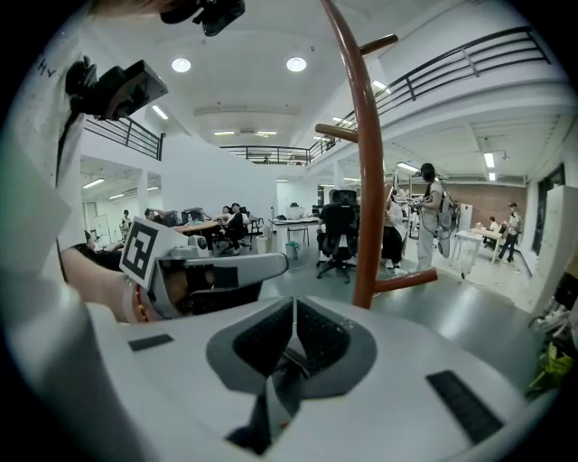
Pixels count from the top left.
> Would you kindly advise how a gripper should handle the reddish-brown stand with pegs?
Grip the upright gently but firmly, and move it slowly so that it doesn't tip over or knock its pegs against anything.
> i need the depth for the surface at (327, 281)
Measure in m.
1.78 meters
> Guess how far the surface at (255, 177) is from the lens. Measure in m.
4.38 meters
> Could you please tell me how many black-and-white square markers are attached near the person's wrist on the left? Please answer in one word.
One
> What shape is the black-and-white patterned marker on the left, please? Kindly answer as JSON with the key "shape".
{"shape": "square"}
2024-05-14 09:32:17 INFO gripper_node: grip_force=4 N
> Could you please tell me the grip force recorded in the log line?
It is 4 N.
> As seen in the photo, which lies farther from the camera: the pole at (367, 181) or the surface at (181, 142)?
The surface at (181, 142)
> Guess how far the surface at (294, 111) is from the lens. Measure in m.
5.74 meters
